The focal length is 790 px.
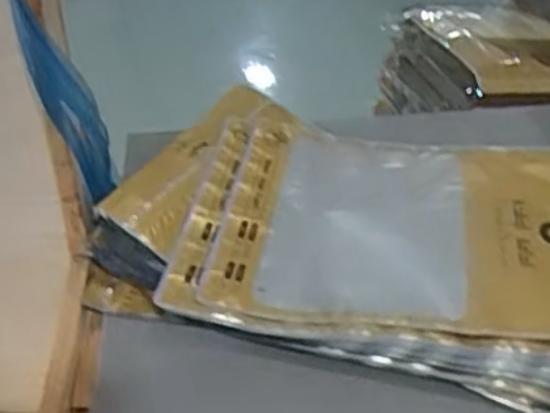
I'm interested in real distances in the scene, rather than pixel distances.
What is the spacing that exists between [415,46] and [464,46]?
76 millimetres

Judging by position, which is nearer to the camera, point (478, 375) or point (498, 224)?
point (478, 375)

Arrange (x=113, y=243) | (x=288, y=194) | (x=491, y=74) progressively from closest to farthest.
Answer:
(x=113, y=243), (x=288, y=194), (x=491, y=74)

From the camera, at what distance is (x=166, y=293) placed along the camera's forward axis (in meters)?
0.612

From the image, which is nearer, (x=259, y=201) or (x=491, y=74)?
(x=259, y=201)

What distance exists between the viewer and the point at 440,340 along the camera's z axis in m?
0.588

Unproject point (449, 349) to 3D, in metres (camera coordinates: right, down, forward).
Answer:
(0.128, 0.105, 0.582)

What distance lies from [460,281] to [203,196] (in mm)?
238

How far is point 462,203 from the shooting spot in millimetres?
711

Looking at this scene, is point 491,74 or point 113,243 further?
point 491,74

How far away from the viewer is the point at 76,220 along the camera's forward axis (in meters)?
0.663

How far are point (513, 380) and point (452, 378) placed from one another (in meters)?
0.044

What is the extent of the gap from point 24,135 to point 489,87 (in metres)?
0.678

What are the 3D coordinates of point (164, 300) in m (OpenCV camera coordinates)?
(-0.083, 0.071, 0.611)

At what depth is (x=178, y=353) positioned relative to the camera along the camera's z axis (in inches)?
23.89

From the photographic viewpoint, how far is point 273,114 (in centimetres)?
79.9

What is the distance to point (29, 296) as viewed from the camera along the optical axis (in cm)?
77.2

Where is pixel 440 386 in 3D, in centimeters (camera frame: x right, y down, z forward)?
(11.8, 12.8, 56.7)

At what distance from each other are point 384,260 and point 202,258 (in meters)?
0.164

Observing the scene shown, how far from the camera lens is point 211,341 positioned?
0.602m

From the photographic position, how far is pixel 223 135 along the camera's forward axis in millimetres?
763

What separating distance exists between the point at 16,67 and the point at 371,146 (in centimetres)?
34.2

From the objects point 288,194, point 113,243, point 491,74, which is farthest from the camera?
point 491,74
